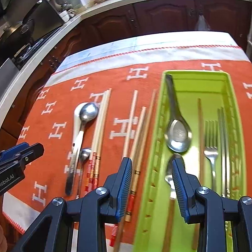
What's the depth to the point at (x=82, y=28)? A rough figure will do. Roughly 31 inches.
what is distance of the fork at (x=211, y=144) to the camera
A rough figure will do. Roughly 8 inches.
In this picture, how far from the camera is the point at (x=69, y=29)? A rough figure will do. Roughly 27 inches.
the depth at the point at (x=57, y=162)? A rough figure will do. Roughly 11 inches.
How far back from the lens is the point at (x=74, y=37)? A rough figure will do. Roughly 30 inches.
